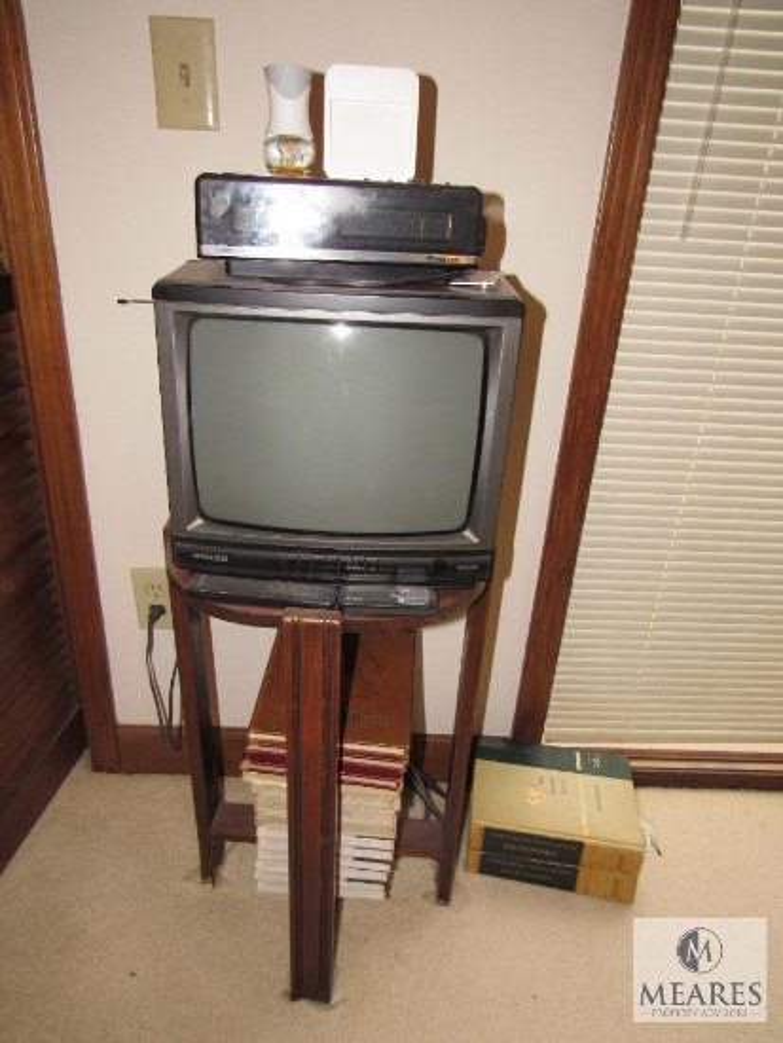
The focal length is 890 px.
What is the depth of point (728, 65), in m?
0.892
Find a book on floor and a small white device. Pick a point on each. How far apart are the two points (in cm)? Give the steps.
Book on floor: pixel (556, 818), depth ≈ 108.9 cm
Small white device: pixel (370, 122), depth ≈ 81.3 cm
Difference in the image plane ≈ 75.7 cm
Depth difference = 108.9 - 81.3 = 27.6 cm
Straight-line distance = √(difference in the image plane² + depth difference²) = √(75.7² + 27.6²) = 80.6 cm
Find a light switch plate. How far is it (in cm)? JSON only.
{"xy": [184, 73], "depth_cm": 88.9}
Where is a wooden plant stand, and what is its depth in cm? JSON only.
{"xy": [313, 755], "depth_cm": 83.7}
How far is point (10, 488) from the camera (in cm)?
103.1
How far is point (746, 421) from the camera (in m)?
1.044
